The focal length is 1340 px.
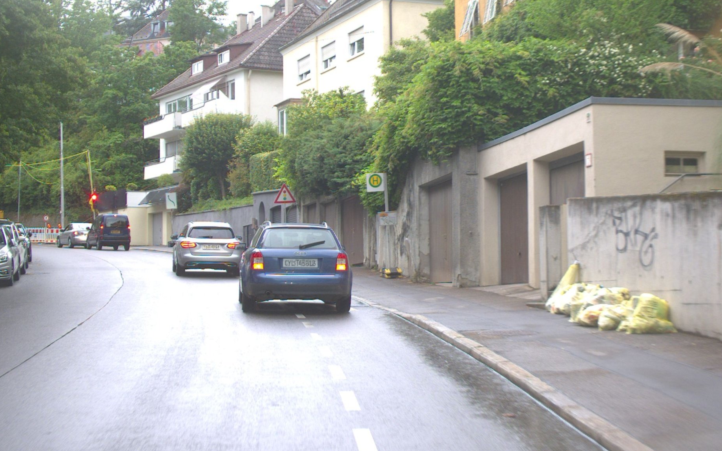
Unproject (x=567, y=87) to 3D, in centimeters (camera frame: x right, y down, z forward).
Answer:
(426, -282, 2766)

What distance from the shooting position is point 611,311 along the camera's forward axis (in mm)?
16081

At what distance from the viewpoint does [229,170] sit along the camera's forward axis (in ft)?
229

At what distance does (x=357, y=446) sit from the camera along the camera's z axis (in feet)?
28.6

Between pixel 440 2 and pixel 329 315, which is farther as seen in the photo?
pixel 440 2

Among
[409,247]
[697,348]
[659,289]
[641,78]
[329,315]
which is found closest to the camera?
[697,348]

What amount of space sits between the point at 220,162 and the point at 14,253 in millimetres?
37559

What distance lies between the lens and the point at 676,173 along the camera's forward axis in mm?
21414

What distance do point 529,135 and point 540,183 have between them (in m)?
1.02

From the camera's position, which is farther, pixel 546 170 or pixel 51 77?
pixel 51 77

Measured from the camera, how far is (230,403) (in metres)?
10.7

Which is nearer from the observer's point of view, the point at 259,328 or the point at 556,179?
the point at 259,328

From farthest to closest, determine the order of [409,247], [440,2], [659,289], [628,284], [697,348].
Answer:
1. [440,2]
2. [409,247]
3. [628,284]
4. [659,289]
5. [697,348]

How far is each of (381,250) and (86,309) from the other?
57.5ft

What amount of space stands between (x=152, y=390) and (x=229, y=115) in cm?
5820

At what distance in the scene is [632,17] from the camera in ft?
91.4

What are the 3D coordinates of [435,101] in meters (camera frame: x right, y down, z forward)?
(1.59, -2.61, 28.57)

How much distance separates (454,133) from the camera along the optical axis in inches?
1108

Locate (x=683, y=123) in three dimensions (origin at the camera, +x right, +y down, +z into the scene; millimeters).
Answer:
(5153, -1624, 21471)

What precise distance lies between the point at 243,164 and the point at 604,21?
3936 cm

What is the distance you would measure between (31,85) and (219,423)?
27306 mm

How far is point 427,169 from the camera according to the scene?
32398 mm

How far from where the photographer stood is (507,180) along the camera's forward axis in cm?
2761
